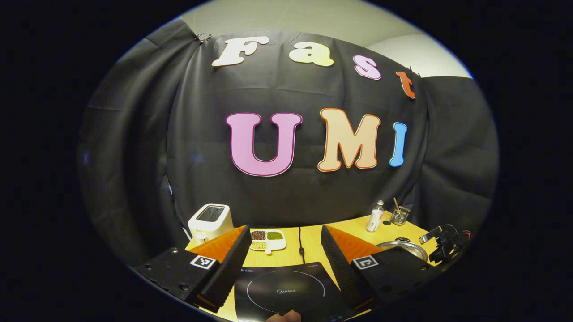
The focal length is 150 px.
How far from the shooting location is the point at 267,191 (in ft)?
1.98

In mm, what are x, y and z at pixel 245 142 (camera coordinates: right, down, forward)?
(-163, -96, 554)

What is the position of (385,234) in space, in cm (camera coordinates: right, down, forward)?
(47.3, 38.5, 47.7)

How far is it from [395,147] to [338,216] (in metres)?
0.53

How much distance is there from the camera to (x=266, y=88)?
0.52 m

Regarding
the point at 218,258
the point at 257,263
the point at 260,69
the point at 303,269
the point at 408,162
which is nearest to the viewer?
the point at 218,258

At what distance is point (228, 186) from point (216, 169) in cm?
9.9

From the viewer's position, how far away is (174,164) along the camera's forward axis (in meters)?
0.53

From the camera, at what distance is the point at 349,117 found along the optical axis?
1.828 feet

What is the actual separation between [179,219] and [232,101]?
74.0 cm

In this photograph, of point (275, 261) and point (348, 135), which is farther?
point (348, 135)

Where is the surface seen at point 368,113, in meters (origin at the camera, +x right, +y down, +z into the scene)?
(0.387, -0.268, 0.560)

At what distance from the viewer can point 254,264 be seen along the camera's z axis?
370 millimetres

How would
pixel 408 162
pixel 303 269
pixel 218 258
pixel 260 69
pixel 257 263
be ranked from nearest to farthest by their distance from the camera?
pixel 218 258
pixel 303 269
pixel 257 263
pixel 260 69
pixel 408 162

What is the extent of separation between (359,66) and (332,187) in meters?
0.74

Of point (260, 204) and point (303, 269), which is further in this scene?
point (260, 204)

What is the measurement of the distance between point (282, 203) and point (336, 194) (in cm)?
26.2

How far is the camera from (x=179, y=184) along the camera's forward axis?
1.804 ft

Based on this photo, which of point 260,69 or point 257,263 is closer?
point 257,263

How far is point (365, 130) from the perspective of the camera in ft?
1.85

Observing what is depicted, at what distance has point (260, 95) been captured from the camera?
52.2 centimetres

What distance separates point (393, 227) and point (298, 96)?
0.86m

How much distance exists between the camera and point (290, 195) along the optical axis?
61.5cm
